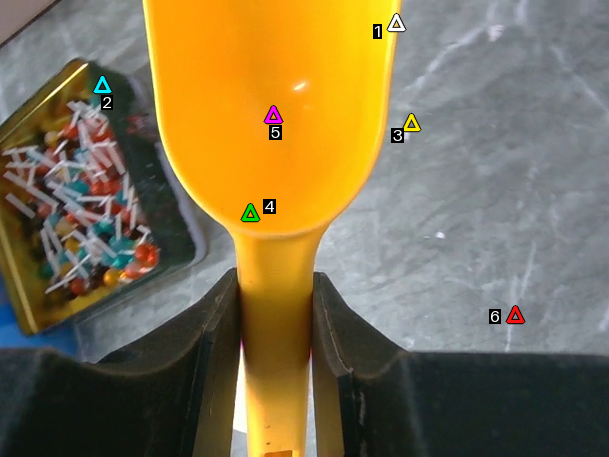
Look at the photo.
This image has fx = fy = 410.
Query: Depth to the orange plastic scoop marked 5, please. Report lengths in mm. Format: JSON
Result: {"answer_mm": 110}
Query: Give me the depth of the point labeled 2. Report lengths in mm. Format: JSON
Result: {"answer_mm": 297}
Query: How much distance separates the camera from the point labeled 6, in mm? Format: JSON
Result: {"answer_mm": 245}
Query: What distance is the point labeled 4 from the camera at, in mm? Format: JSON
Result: {"answer_mm": 110}
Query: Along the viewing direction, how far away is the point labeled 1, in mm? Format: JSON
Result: {"answer_mm": 100}
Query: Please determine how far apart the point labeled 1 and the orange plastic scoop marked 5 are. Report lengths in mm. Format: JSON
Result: {"answer_mm": 38}
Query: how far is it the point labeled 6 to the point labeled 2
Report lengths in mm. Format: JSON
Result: {"answer_mm": 319}
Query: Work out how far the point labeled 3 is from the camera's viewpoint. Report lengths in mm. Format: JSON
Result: {"answer_mm": 262}
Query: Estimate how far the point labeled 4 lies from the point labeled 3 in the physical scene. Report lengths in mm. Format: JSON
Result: {"answer_mm": 184}
